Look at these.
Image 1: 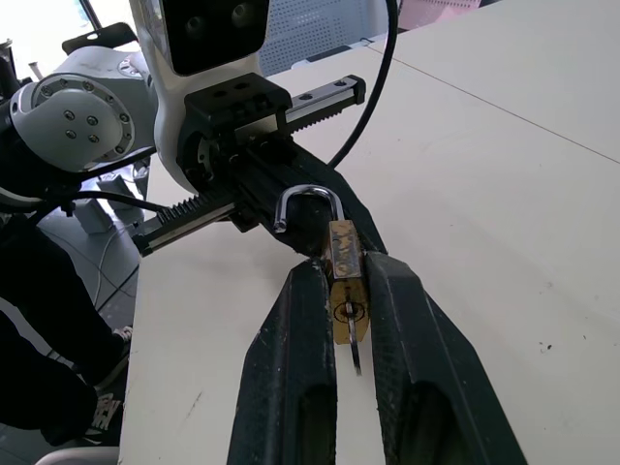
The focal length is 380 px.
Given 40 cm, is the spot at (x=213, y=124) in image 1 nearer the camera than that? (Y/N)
Y
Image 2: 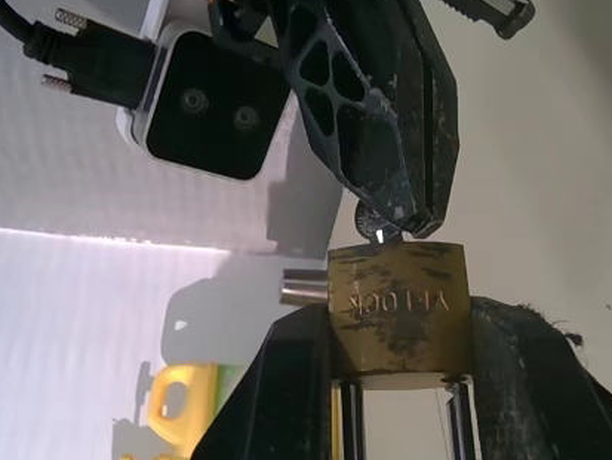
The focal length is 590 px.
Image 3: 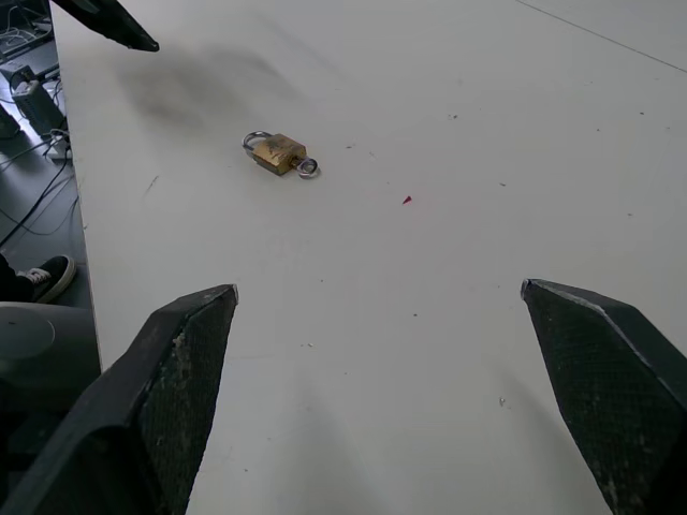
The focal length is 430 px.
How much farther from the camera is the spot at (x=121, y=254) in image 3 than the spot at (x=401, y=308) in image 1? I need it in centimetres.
14.1 cm
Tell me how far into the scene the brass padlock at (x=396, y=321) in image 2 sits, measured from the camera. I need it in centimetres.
9.0 cm
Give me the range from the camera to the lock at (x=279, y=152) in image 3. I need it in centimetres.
23.7 cm
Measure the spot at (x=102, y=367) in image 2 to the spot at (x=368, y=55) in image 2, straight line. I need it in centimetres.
70.8 cm
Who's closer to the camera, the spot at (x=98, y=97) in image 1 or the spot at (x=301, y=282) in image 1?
the spot at (x=301, y=282) in image 1
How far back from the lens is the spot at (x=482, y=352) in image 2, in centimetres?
8.7 cm
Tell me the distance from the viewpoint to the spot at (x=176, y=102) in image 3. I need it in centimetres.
29.7 cm
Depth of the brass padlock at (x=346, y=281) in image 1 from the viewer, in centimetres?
9.0 cm
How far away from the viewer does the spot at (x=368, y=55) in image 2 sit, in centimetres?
10.1 cm
